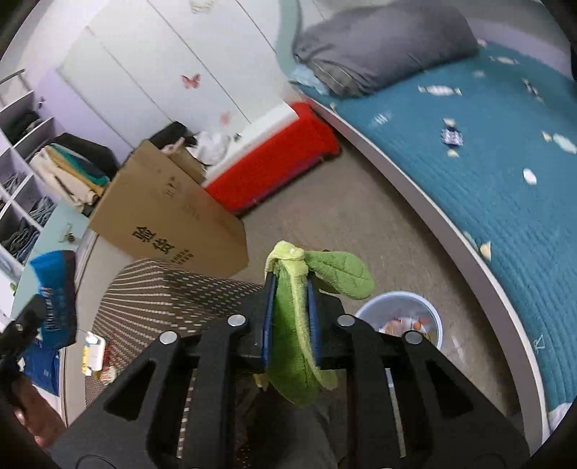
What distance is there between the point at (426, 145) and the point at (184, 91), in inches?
Looks like 53.5 in.
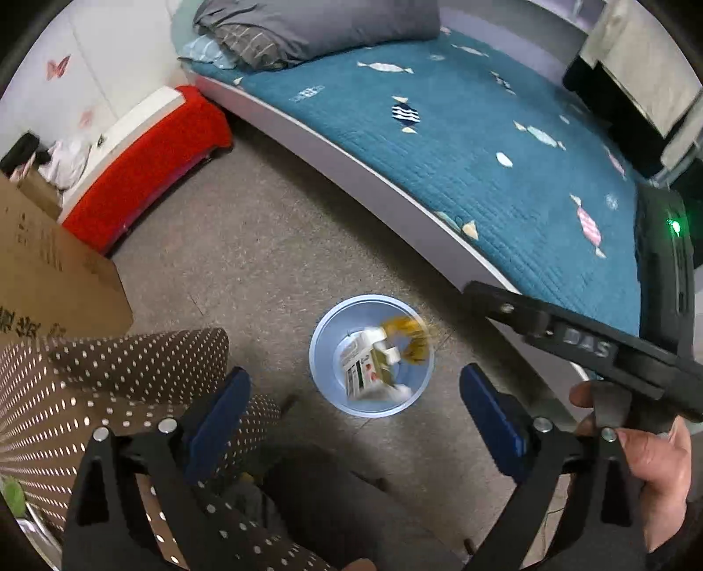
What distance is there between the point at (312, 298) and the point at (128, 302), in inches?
Looks like 30.5 in.
